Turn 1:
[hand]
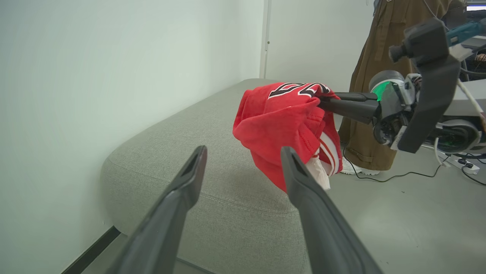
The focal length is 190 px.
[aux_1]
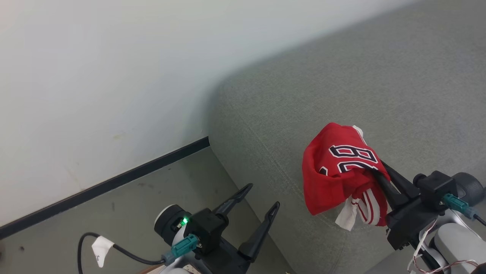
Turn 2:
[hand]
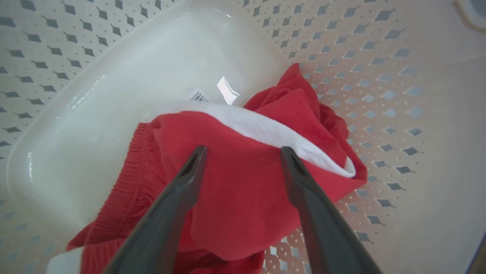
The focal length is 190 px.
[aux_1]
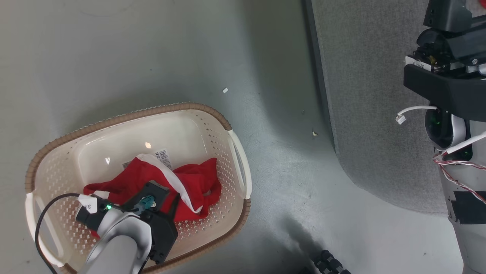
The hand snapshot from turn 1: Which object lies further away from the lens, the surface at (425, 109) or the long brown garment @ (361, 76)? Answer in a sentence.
Between the long brown garment @ (361, 76) and the surface at (425, 109), the one that lies farther from the camera is the long brown garment @ (361, 76).
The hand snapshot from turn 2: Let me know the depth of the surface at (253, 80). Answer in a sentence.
The range from the camera to the surface at (253, 80) is 0.184 m.
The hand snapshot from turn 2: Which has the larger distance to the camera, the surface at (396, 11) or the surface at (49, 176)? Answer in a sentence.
Of the surface at (396, 11) and the surface at (49, 176), the camera is farther from the surface at (49, 176).
